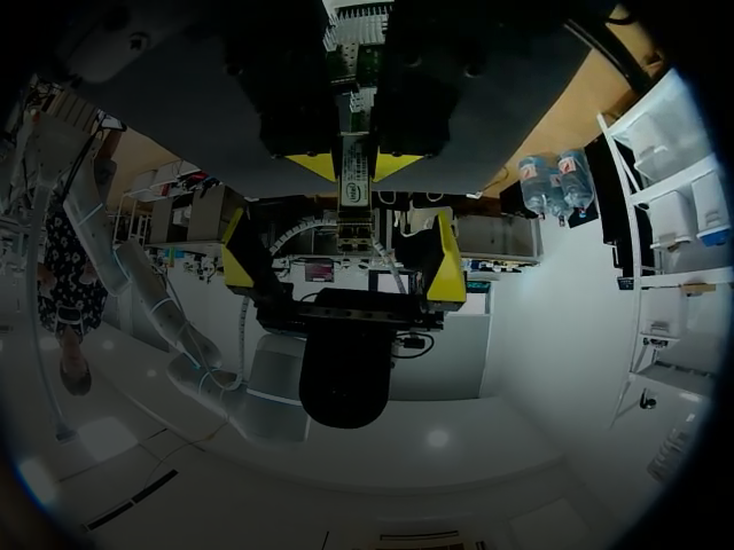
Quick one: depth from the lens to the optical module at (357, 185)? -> roughly 99 mm
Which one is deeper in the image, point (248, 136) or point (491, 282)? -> point (491, 282)
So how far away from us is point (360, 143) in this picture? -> roughly 99 mm
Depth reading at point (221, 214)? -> roughly 1735 mm
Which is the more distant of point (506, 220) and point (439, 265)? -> point (506, 220)
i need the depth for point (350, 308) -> roughly 174 mm
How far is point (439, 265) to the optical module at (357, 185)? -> roughly 48 mm
